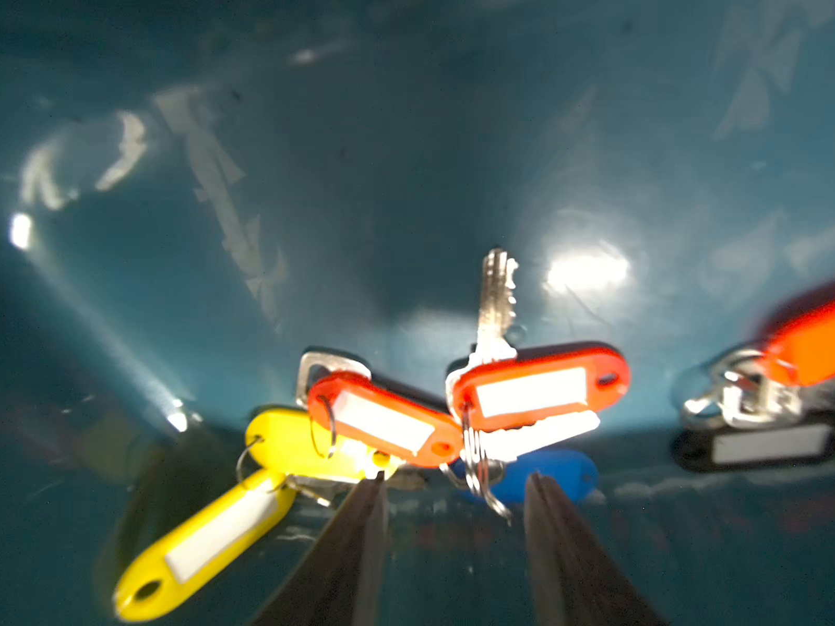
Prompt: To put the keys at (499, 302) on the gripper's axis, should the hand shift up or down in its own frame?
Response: up

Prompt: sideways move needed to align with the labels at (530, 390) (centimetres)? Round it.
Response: right by 3

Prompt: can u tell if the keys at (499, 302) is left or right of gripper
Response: right

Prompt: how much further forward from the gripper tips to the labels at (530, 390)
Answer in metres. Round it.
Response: 0.02

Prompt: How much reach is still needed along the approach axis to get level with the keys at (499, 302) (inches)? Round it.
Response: 1

